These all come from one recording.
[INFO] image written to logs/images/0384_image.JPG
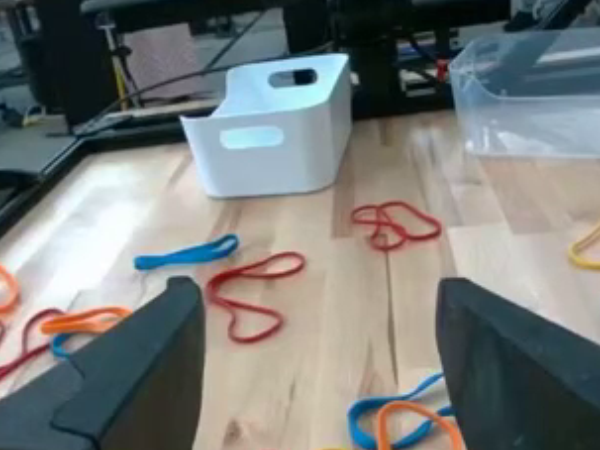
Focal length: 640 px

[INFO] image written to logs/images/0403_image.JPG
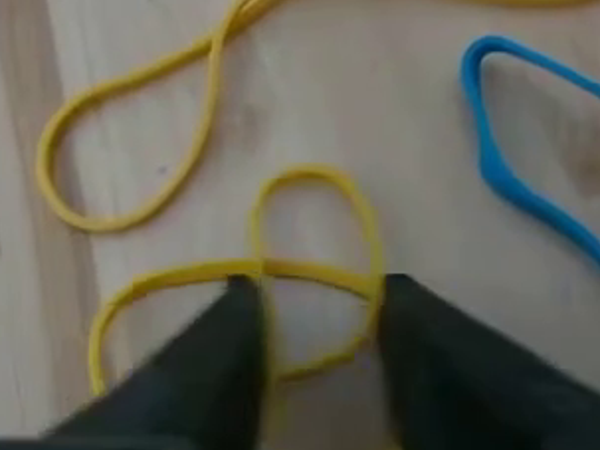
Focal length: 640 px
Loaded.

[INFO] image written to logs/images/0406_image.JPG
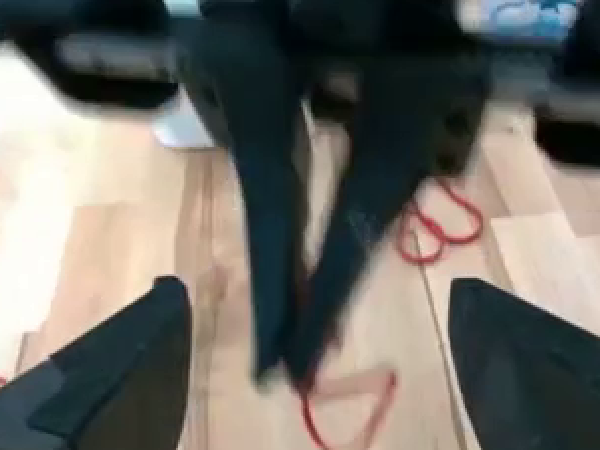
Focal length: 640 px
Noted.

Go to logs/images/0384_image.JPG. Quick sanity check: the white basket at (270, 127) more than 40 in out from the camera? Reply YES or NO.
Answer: NO.
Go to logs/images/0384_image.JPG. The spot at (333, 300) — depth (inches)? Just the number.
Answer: 16.6
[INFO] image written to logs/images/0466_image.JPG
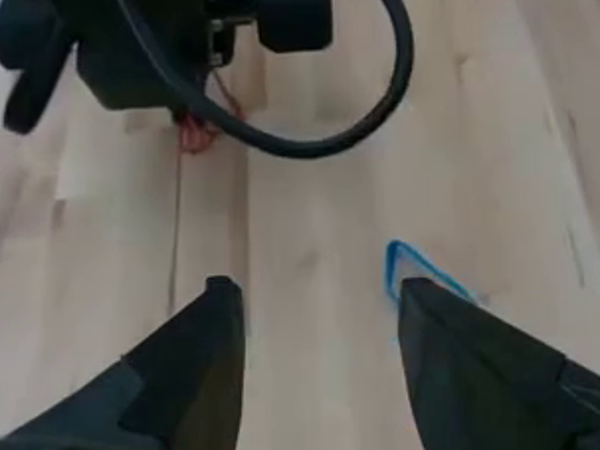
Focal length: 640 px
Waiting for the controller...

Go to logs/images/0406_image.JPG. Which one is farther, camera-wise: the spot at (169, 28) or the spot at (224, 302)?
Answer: spot at (224, 302)
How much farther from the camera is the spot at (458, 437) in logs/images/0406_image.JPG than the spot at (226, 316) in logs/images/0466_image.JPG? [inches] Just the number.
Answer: 8.5
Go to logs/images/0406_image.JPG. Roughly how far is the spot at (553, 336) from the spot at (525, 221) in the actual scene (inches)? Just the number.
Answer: 12.4
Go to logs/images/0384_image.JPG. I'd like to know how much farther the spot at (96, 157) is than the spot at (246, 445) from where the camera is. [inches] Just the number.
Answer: 17.9
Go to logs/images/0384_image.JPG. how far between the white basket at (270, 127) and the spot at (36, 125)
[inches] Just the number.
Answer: 162.0
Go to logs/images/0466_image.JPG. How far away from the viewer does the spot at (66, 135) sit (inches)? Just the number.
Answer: 17.1
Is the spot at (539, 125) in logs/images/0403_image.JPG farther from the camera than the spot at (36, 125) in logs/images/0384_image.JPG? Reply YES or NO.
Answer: NO.
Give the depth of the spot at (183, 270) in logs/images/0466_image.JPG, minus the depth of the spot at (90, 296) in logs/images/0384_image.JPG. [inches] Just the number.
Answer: -4.3
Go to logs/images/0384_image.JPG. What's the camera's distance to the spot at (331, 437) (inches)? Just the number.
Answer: 12.4
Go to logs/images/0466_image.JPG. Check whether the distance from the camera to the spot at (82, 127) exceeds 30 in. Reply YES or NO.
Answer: NO.
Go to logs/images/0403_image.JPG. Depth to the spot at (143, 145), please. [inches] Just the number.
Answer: 4.3
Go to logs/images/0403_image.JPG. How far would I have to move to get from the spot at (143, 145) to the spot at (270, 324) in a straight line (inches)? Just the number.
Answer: 1.5
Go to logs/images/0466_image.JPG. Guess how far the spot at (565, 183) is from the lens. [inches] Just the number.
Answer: 13.4
